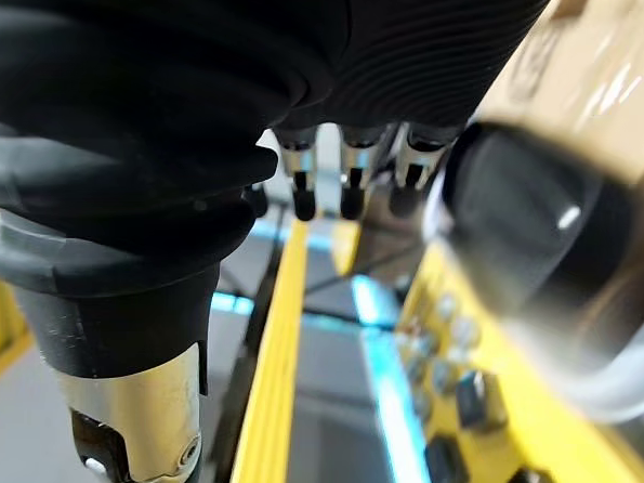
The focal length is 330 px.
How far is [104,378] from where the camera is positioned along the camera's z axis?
0.071m

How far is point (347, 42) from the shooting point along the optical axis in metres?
0.062

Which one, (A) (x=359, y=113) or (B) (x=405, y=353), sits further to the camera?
(B) (x=405, y=353)

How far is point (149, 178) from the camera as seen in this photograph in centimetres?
5.0

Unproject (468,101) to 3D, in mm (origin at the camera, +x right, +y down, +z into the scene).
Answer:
(37, -36, 85)

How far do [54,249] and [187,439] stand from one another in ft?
0.229

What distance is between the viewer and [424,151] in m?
0.124

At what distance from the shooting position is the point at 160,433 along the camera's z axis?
8.4 cm

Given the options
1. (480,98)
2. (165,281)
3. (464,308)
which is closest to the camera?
(165,281)

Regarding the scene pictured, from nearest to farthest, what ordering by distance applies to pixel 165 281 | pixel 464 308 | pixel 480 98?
pixel 165 281 < pixel 480 98 < pixel 464 308

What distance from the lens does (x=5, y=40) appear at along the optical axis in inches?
1.50

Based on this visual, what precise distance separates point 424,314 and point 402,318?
11.9 centimetres

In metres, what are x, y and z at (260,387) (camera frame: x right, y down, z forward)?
(-0.088, 0.208, 0.455)

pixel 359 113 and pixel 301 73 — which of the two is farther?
pixel 359 113

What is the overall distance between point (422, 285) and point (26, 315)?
0.998 m

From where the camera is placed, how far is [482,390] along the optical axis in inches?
24.72

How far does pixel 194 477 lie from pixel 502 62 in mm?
158

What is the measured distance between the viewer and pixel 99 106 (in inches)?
1.76

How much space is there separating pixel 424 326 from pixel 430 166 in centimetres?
83.9

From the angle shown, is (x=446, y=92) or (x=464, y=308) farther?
(x=464, y=308)

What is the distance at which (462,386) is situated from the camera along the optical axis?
2.231ft

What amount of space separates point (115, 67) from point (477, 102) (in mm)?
82

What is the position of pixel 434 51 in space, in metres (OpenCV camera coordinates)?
(0.023, -0.039, 0.068)
